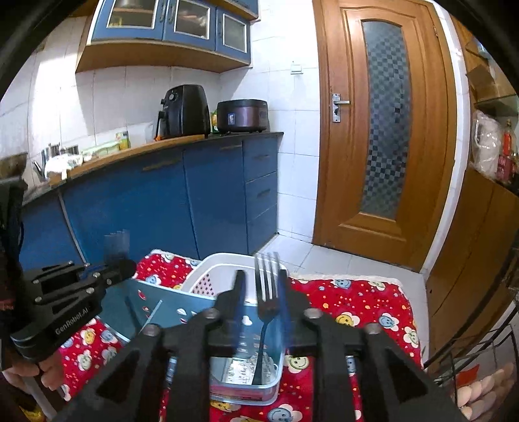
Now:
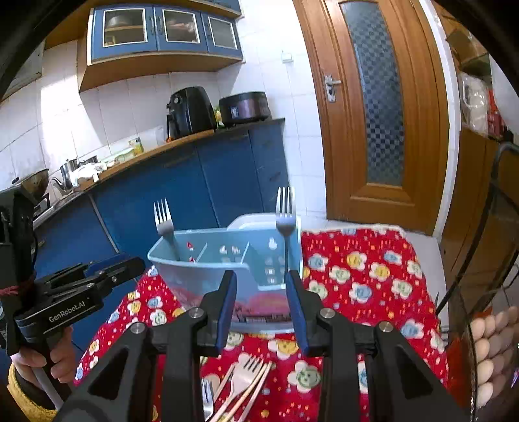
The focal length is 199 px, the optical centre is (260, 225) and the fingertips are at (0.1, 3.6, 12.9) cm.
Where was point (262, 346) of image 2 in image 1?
[225, 421]
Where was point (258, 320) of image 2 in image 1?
[223, 396]
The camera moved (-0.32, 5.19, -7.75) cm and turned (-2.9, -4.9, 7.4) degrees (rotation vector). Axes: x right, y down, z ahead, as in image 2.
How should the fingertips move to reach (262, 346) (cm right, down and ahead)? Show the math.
Same point in image 1: (225, 421)
Lens distortion: too large to triangulate
Estimated depth ≈ 22.2 cm
Right of the camera ≈ 0.3 cm
Down from the camera ≈ 15.5 cm
Offset = (right, down, depth) - fingertips = (0.3, 15.5, 22.2) - (0.1, 3.6, 12.9) = (0.2, 11.9, 9.3) cm
Between the fingers? no
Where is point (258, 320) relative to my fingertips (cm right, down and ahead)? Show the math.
Same point in image 1: (223, 396)
Lens distortion: too large to triangulate
Estimated depth ≈ 24.2 cm
Right of the camera ≈ -0.2 cm
Down from the camera ≈ 12.6 cm
Offset = (right, down, depth) - fingertips = (-0.2, 12.6, 24.2) - (0.1, 3.6, 12.9) = (-0.3, 9.0, 11.3) cm
Between the fingers? no
